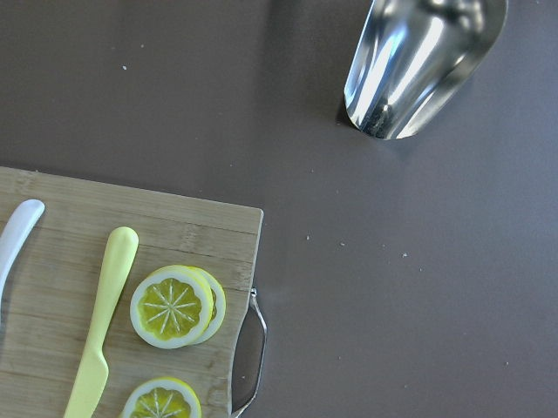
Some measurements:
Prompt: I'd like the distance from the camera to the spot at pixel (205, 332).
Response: 301 millimetres

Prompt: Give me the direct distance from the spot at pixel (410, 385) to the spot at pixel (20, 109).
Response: 388 millimetres

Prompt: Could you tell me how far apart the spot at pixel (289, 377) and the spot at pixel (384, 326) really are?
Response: 86 millimetres

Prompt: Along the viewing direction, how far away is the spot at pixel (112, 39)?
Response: 333 millimetres

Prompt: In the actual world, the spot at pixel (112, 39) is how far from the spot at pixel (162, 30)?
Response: 42 millimetres

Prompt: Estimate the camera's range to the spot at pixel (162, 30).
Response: 334 millimetres

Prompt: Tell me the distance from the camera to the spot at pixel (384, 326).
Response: 326 millimetres

